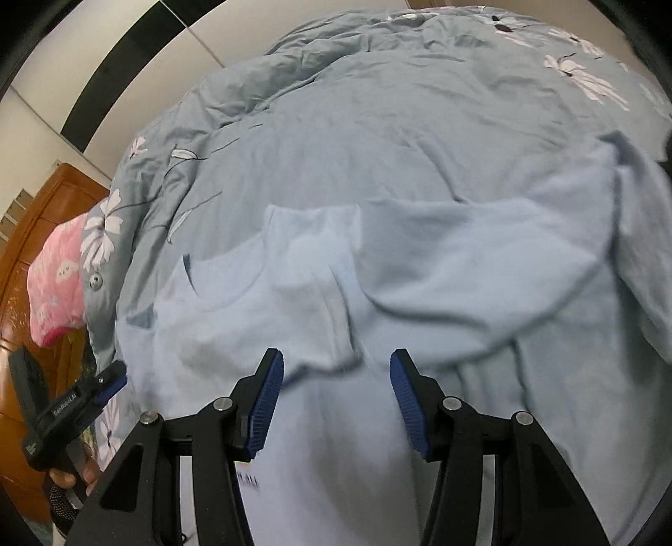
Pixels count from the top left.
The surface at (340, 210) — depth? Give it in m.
0.245

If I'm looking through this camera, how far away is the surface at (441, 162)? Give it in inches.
8.5

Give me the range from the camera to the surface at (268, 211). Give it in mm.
294

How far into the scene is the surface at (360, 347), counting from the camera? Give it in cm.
18.2

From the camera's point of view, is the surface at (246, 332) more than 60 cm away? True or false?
false

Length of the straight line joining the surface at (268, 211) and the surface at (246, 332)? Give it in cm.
14.6

